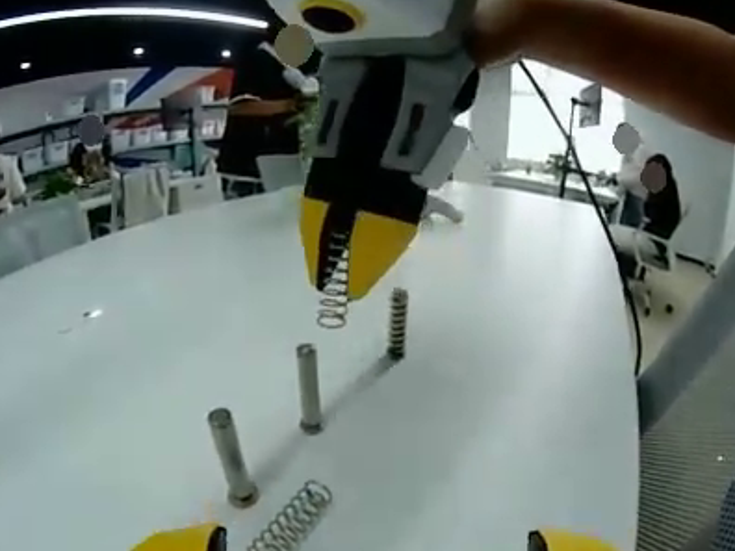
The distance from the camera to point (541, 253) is 682 mm.
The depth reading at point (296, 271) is 537 mm.
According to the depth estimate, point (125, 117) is 3725 mm from the camera.
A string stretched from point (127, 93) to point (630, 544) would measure 5191 mm.
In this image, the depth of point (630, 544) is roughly 135 mm.
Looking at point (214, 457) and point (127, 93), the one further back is point (127, 93).
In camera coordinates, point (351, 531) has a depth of 160 mm.
